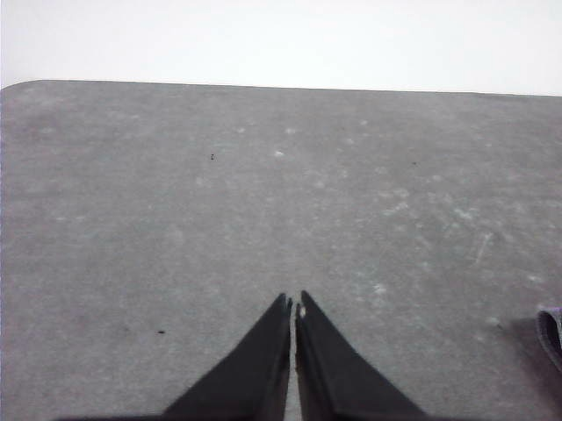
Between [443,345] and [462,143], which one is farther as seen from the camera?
[462,143]

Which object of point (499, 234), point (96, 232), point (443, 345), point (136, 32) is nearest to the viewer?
point (443, 345)

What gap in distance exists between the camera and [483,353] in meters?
0.25

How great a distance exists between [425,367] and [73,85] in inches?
26.74

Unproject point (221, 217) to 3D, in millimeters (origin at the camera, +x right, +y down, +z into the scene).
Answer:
(-64, 7, 360)

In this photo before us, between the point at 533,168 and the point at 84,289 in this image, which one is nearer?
the point at 84,289

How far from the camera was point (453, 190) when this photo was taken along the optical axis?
0.42 metres

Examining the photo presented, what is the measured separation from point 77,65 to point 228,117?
305 millimetres

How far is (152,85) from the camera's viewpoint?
682mm

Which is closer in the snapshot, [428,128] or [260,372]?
[260,372]

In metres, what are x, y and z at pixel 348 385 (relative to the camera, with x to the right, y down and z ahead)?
(0.011, 0.033, 0.076)

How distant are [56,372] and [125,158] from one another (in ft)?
0.90

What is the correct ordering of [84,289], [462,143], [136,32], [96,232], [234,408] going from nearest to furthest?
[234,408] → [84,289] → [96,232] → [462,143] → [136,32]

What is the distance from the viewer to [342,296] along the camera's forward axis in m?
0.28

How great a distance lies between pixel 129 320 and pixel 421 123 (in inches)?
19.17

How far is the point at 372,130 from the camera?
557 millimetres

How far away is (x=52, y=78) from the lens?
0.68m

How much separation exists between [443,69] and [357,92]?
0.15 meters

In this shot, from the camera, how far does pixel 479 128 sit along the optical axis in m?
0.58

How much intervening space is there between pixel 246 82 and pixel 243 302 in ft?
1.68

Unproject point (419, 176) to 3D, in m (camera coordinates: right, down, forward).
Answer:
(0.141, -0.037, 0.445)

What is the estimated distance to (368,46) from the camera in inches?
26.28

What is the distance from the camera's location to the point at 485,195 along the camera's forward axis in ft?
1.37
